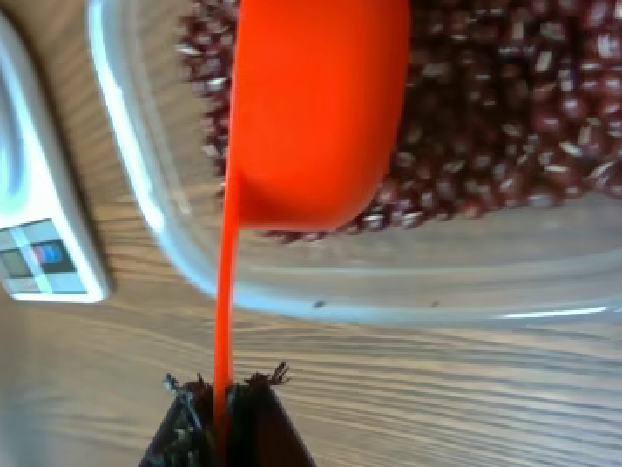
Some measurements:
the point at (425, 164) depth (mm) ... 153
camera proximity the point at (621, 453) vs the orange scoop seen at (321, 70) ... orange scoop seen at (321, 70)
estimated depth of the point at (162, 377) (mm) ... 356
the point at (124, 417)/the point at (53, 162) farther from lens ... point at (124, 417)
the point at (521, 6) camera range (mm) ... 139
